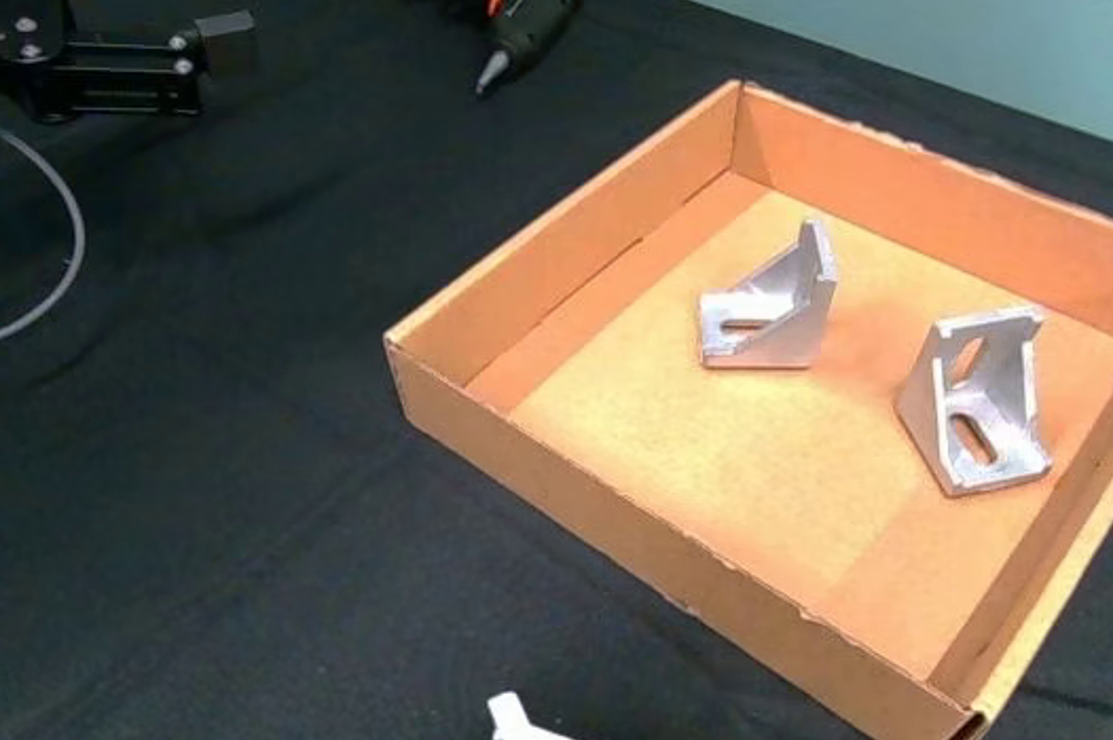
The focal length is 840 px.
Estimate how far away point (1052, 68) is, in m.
0.616
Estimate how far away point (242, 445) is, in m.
0.290
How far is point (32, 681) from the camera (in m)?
0.240
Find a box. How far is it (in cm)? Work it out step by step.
Pixel: (773, 500)
Edges: (587, 186), (1102, 538)
Size in pixels = √((1102 - 587)² + (538 - 186)²) = 624 px
Physical size ≈ 20.2 cm
Distance from the camera = focal length × physical size / size in pixels = 840 × 20.2 / 624 = 27.2 cm
